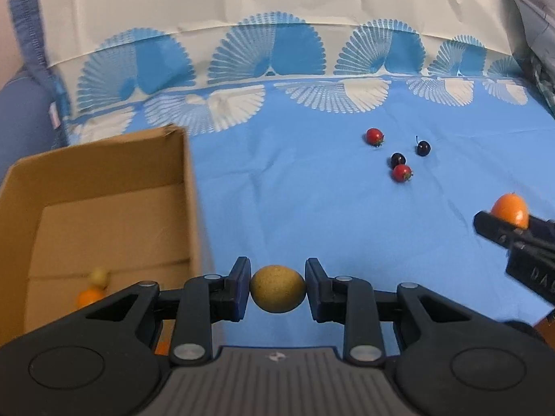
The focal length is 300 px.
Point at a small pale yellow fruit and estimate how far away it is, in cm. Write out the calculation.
Location: (277, 287)
Opposite edges: (278, 265), (278, 313)
Apparent size = 313 − 265 = 48 px
True size ≈ 2.2 cm
Depth = focal length × true size ÷ apparent size = 300 × 2.2 ÷ 48 = 13.8 cm
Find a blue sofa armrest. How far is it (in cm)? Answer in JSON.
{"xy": [25, 125], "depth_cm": 38.8}
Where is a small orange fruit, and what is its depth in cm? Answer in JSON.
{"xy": [510, 207], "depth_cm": 18.4}
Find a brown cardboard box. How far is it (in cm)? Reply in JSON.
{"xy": [115, 203], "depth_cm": 39.7}
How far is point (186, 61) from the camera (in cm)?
56.3
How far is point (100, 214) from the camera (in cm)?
38.3
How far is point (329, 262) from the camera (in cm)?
38.3
